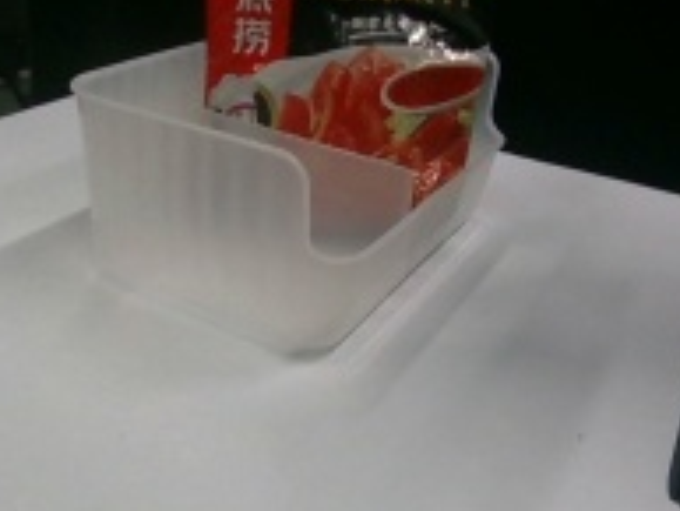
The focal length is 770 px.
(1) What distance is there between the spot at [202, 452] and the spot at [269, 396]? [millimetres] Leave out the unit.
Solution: 43
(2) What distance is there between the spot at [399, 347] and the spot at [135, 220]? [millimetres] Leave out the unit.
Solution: 130
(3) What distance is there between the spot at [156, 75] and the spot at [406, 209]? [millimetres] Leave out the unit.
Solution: 141
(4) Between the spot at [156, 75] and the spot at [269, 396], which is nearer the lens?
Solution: spot at [269, 396]
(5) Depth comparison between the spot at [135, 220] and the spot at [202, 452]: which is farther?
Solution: spot at [135, 220]
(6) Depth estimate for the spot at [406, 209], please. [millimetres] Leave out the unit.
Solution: 364
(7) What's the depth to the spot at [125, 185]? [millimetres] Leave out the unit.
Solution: 322
